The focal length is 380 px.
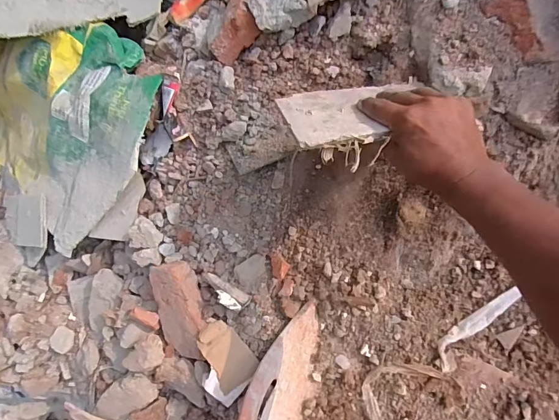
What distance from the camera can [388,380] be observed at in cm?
57.8

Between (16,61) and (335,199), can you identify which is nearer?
(335,199)

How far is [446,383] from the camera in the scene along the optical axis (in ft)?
1.87

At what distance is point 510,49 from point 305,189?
316mm

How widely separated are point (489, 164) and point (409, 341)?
0.34 meters

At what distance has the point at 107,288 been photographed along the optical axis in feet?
2.08

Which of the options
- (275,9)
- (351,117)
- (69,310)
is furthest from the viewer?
(69,310)

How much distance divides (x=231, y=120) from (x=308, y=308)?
0.32 metres

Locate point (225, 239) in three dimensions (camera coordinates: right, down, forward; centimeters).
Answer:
(-8.9, 4.8, 60.4)

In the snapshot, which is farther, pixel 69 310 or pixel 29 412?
pixel 29 412

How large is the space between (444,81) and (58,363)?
79.9 cm

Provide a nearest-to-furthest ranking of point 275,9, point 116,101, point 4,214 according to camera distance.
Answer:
point 275,9, point 116,101, point 4,214

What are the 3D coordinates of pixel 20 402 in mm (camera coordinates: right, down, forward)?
(-622, 462, 868)

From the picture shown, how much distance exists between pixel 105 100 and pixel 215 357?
43.2 cm

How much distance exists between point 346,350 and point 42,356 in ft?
1.86

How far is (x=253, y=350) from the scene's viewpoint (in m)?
0.58

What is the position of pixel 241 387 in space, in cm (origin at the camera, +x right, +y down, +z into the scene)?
(-6.0, 27.6, 56.6)

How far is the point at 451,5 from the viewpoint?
1.595 ft

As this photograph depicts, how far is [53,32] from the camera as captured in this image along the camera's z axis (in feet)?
2.13

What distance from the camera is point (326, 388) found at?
594 mm

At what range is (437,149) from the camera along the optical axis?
1.167ft

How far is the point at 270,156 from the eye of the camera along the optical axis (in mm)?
581
